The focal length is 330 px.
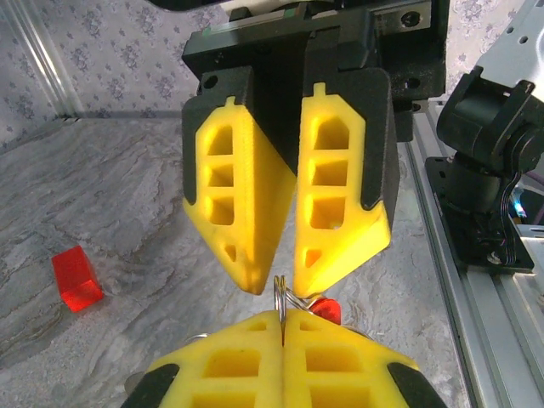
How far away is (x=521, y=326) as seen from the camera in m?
0.282

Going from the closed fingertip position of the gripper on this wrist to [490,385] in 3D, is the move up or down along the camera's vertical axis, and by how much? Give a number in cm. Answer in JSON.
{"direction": "down", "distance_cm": 10.2}

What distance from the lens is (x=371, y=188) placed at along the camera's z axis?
92mm

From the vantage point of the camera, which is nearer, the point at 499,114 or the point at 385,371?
the point at 385,371

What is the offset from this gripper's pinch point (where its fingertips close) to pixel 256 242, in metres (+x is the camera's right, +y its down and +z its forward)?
(-0.008, -0.022, 0.019)

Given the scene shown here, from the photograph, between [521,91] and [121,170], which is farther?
[121,170]

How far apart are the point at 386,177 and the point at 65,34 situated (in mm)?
812

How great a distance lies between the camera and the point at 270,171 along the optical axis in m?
0.126

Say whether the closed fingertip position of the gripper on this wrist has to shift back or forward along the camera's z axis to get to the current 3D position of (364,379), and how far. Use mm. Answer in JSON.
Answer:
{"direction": "back", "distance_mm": 34}

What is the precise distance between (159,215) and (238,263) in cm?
35.0

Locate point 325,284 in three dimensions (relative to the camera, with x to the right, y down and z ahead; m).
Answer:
(0.016, 0.025, 0.105)

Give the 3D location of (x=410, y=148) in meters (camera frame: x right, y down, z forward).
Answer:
(0.206, -0.086, 0.511)

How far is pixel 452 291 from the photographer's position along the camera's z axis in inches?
12.36

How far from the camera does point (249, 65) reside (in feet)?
0.394

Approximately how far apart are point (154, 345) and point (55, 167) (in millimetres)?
403

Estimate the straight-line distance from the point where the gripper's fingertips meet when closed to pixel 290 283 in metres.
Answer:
0.246

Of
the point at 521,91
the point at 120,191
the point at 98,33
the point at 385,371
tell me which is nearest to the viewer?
the point at 385,371

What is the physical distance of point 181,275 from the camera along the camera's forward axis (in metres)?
0.351

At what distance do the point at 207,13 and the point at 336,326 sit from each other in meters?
0.660

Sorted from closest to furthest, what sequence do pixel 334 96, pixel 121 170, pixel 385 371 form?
pixel 385 371 < pixel 334 96 < pixel 121 170

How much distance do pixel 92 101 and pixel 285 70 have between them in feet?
2.603

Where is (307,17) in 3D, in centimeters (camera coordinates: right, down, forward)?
(1.0, -6.2, 10.9)

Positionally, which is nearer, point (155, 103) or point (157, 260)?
point (157, 260)

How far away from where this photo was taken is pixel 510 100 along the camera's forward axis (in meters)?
0.279

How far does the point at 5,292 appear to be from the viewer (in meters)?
0.350

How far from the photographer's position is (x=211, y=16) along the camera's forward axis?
1.983 feet

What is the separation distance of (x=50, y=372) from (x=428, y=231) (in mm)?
394
